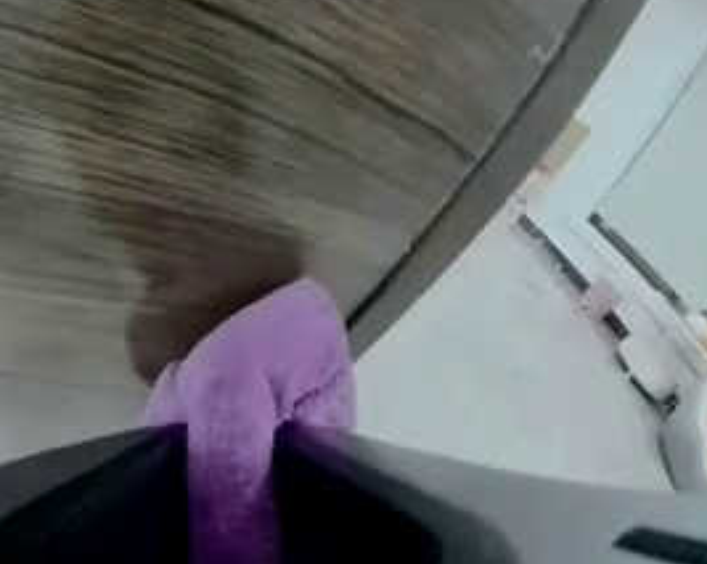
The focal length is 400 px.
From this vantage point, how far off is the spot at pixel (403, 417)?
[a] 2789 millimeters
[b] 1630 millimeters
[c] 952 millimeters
[c]
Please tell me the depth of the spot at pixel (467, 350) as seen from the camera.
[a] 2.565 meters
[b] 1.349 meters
[b]
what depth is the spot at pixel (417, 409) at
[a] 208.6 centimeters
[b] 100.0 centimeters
[b]
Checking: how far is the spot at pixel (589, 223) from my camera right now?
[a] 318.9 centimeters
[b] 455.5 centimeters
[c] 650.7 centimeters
[a]
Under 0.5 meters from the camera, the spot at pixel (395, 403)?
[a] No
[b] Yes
[a]
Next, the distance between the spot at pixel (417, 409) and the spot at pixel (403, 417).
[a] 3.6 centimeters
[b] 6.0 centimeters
[b]
